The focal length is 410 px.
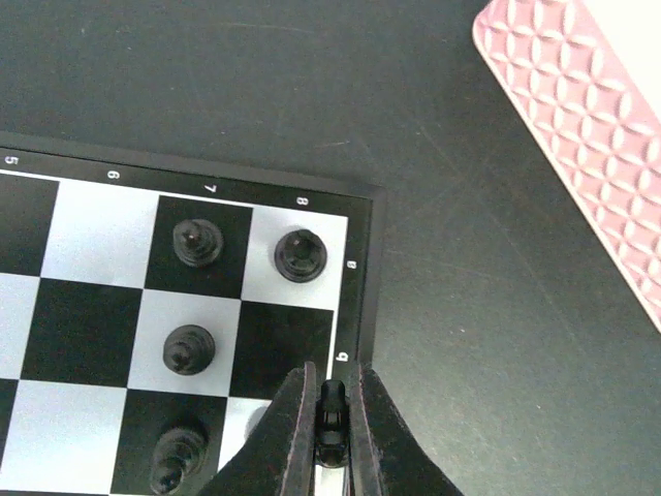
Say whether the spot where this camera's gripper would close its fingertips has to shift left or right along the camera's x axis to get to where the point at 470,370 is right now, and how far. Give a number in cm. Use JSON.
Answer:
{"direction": "right", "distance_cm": 5.4}

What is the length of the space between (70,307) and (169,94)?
0.279 ft

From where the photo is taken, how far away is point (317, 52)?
0.541 ft

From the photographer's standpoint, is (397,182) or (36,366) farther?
(397,182)

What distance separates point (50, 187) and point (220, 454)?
0.335 feet

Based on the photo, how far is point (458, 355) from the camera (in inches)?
6.24

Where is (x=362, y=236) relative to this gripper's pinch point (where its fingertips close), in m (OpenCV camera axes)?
(0.010, -0.038, 0.047)

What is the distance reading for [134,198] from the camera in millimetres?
133

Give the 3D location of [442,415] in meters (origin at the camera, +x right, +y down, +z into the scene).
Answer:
(0.042, 0.064, 0.155)

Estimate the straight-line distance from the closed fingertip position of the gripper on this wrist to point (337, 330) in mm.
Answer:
42

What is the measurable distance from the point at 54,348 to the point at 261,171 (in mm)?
87

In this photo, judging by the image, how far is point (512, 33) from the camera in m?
0.156

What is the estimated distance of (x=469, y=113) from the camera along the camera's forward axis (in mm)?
171

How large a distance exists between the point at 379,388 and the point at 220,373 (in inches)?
2.74

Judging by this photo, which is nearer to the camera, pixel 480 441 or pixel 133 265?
pixel 133 265

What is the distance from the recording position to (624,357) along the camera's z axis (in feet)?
0.554

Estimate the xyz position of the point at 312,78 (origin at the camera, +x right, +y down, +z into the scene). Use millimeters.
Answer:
(-8, -70, 163)

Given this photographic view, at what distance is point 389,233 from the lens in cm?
16.0

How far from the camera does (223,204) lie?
0.449 ft

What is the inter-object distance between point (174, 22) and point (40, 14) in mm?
48

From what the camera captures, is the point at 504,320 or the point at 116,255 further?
the point at 504,320

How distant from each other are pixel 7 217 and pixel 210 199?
6.3 cm

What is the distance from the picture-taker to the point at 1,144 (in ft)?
0.425

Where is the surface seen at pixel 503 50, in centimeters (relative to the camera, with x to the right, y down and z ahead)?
(7.0, -8.2, 16.4)

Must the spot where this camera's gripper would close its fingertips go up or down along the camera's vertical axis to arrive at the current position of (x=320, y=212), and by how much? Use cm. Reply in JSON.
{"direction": "up", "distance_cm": 4.6}
